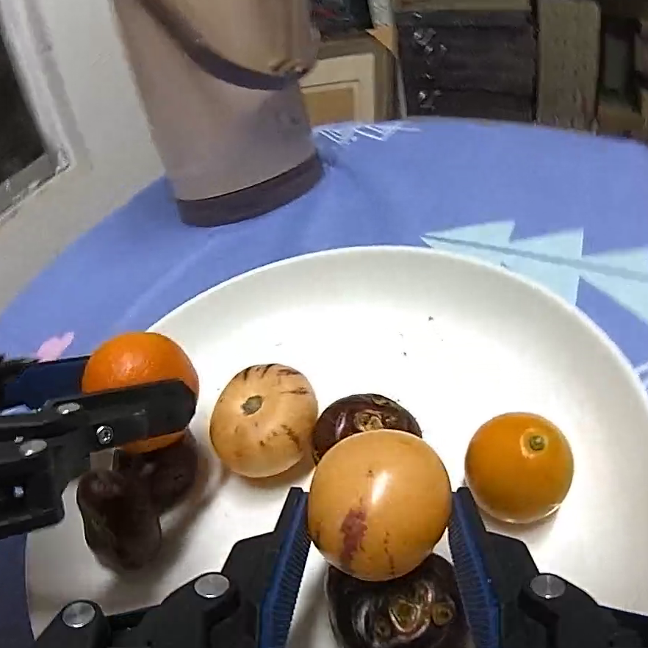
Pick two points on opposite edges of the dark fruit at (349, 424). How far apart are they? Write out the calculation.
Actual size ~ 3.7 cm
Edges: (312, 434), (407, 410)
Size in pixels = sqrt((407 - 312)**2 + (434 - 410)**2) = 98 px
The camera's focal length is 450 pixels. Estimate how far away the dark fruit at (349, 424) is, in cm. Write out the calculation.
Depth = focal length * actual size / size in pixels = 450 * 3.7 / 98 = 17.0 cm
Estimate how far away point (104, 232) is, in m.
0.43
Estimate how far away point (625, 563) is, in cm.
12.0
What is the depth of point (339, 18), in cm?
100.4
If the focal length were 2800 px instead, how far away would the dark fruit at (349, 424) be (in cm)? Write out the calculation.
Depth = focal length * actual size / size in pixels = 2800 * 3.7 / 98 = 105.7 cm
